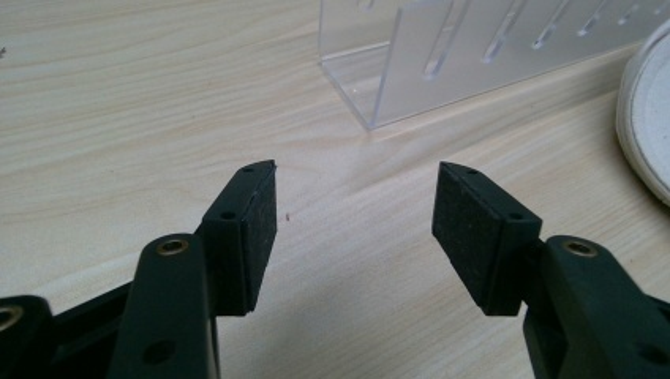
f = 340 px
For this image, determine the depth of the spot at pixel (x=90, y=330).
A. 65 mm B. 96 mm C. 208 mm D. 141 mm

A

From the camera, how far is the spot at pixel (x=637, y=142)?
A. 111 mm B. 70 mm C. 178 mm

C

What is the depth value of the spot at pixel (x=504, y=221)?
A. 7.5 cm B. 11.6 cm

A

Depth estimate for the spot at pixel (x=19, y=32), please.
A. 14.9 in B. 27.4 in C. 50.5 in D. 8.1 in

D

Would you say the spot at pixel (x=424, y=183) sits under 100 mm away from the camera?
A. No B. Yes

A

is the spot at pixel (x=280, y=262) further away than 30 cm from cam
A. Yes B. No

B

